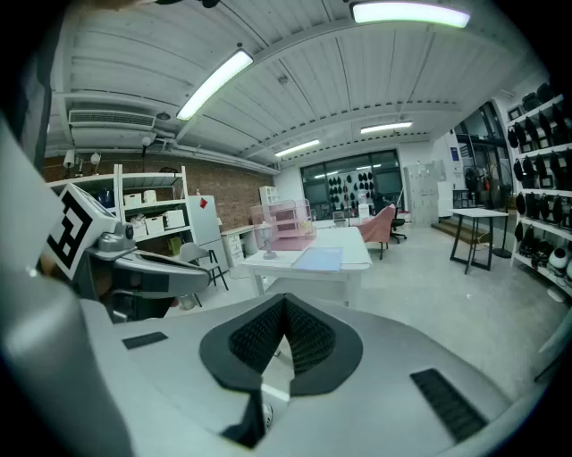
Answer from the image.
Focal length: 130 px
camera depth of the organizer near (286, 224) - 0.7 m
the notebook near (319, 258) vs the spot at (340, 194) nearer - The notebook near (319, 258)
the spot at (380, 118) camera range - 2.3 m
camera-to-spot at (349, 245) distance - 0.7 m
